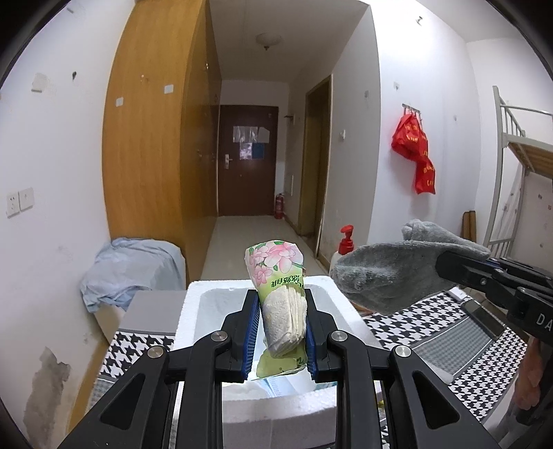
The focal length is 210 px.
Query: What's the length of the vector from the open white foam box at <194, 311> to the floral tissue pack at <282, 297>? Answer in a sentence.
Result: It's about 0.13m.
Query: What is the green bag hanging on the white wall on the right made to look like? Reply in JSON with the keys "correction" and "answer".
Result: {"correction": "The thing hanging on the white wall on the right is red, not green.", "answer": "It looks like a bunched-up red bag or cloth, with no clear likeness to anything else."}
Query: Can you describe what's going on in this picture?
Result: A black two-fingered gripper holds a pack with a floral pattern above an open white box on a black-and-white checked surface. Another black gripper on the right holds a crumpled grey item. Behind them is a room with white walls, a tall wooden panel and a dark brown door at the far end.
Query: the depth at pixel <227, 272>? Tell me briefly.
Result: About 2.02m.
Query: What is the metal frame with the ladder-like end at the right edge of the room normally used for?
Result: It looks like a bunk bed frame, which is normally used for sleeping on, one bed above another.
